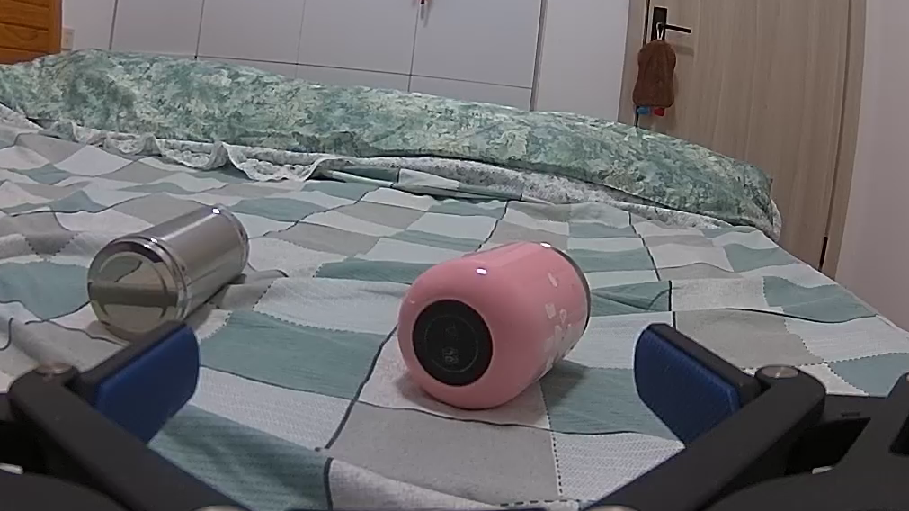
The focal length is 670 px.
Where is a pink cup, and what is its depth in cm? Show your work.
Pixel: (485, 322)
Opposite edges: (473, 252), (518, 394)
Span in the image = √((518 - 473)² + (394 - 252)²) = 149 px
Real span ≈ 7.8 cm
Depth = focal length × real span / span in the image = 670 × 7.8 / 149 = 35.1 cm
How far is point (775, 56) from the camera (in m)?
2.15
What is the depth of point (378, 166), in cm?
109.7
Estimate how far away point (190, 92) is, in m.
1.36
